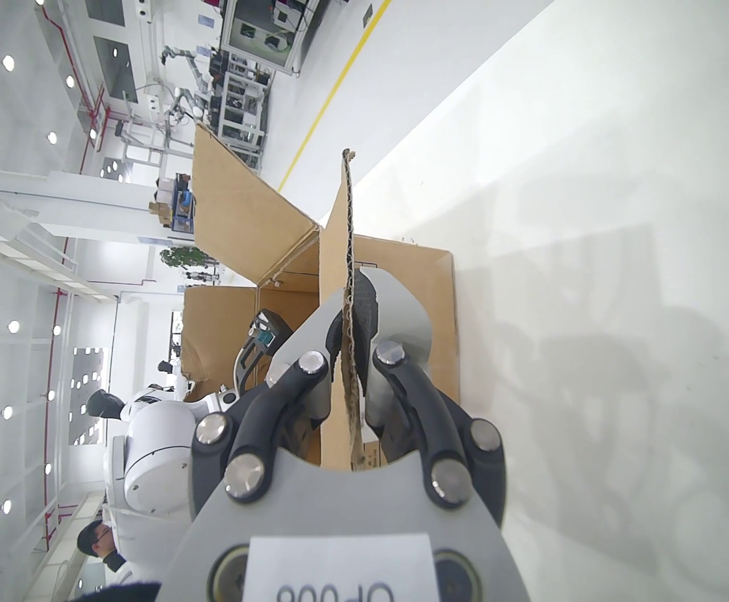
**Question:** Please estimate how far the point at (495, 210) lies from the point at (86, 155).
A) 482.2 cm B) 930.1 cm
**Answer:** B

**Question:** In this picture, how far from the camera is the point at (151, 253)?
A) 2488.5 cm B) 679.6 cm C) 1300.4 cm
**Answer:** B

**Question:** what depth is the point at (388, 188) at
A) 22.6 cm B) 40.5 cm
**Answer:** B

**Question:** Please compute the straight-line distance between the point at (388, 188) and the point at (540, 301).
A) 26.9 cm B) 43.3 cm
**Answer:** A

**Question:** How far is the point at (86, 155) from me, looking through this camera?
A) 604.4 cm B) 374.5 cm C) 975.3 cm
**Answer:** A

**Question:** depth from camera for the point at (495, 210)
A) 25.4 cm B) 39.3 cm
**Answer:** A

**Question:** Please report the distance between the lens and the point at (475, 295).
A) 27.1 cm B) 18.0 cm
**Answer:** A

